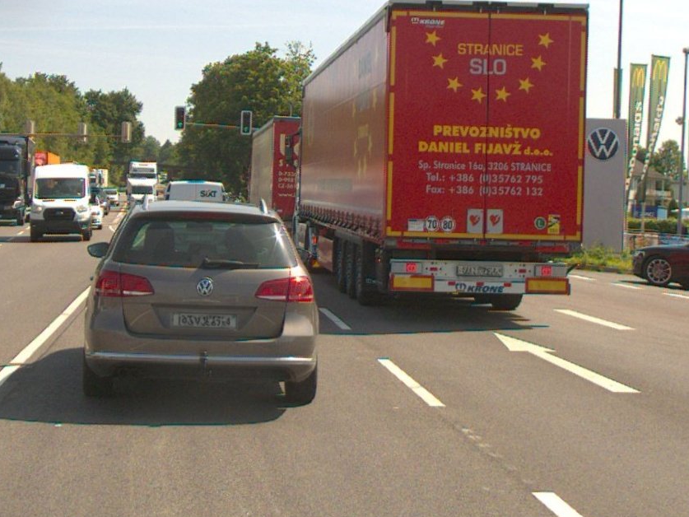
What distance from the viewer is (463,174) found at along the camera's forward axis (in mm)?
17000

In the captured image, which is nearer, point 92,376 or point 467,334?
point 92,376

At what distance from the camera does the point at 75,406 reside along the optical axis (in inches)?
372

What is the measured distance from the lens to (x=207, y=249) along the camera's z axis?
9072 millimetres

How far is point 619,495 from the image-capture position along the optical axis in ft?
23.7

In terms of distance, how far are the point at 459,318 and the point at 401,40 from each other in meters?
3.57

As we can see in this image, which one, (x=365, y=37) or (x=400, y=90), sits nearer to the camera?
(x=400, y=90)

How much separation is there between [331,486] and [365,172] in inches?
487

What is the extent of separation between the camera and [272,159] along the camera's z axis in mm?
42185

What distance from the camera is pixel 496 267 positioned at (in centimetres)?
1739

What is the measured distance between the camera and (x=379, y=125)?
58.7 feet

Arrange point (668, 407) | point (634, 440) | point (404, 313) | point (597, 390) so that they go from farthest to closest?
point (404, 313)
point (597, 390)
point (668, 407)
point (634, 440)

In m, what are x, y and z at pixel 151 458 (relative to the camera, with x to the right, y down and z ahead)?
(-1.11, 1.10, 7.65)

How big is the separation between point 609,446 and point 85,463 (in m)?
3.33

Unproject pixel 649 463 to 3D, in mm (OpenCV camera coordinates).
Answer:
(1807, 1159, 8213)

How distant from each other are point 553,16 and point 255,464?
10.6 metres

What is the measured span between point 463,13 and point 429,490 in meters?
10.6

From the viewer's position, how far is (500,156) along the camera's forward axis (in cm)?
1703

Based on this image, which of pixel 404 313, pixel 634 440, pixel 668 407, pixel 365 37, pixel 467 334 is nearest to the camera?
pixel 634 440

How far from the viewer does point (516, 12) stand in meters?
16.9

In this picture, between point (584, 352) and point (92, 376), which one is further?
point (584, 352)

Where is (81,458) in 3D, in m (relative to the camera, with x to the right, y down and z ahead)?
(-1.50, 1.09, 7.55)

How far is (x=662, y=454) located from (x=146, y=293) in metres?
3.43
